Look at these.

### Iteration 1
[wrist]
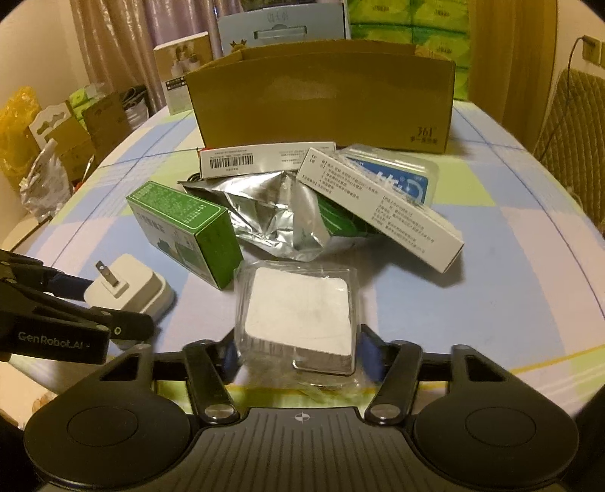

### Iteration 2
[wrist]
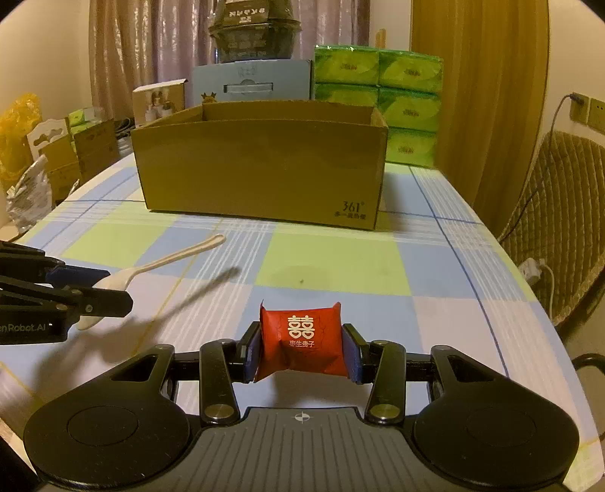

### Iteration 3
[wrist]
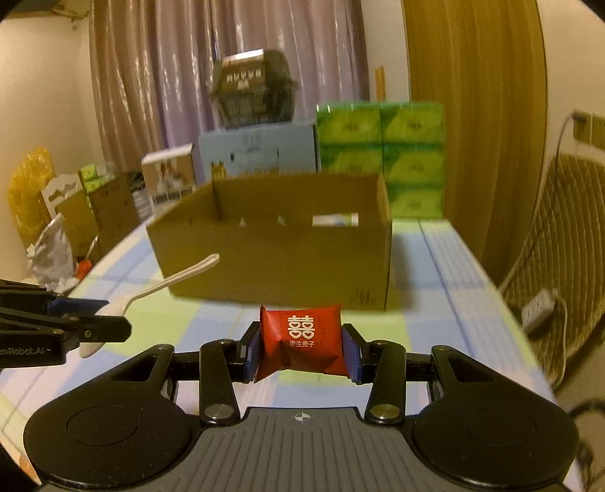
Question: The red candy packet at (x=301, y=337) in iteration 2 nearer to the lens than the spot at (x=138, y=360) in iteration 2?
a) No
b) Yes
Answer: a

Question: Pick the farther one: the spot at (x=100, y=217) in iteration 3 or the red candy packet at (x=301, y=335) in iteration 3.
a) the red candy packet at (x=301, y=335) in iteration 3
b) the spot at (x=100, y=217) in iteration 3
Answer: b

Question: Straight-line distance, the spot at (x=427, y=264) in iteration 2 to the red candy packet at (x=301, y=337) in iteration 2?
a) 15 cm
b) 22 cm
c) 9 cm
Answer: b

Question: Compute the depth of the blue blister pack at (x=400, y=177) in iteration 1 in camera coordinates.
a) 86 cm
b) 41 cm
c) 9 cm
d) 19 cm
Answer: d

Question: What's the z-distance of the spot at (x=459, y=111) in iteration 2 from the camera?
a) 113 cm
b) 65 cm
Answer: b

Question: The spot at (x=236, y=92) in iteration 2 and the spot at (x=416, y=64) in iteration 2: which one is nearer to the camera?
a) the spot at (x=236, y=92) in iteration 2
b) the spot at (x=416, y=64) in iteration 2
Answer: b

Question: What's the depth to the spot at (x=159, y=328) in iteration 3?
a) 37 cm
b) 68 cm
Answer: a

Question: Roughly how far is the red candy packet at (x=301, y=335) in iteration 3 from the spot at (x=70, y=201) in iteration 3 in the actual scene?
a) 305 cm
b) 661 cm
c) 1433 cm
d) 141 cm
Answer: d

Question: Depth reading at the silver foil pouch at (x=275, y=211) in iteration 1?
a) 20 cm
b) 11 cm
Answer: a

